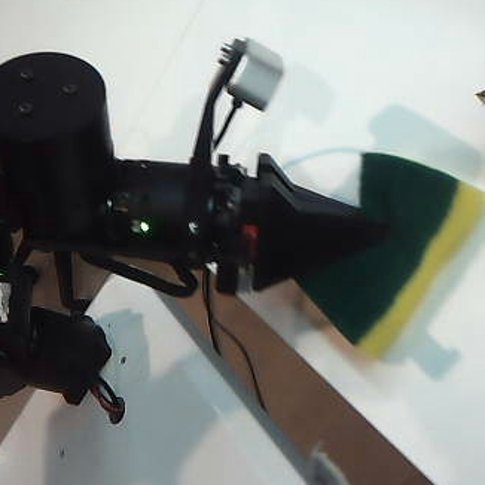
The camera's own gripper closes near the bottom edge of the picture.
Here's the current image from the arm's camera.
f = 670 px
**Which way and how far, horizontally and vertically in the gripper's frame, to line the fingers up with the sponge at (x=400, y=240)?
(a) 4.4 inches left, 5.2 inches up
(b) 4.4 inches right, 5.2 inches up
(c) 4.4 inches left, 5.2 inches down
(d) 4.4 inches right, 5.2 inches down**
(d) 4.4 inches right, 5.2 inches down

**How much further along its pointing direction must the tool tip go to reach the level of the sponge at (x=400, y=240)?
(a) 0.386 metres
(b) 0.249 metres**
(b) 0.249 metres

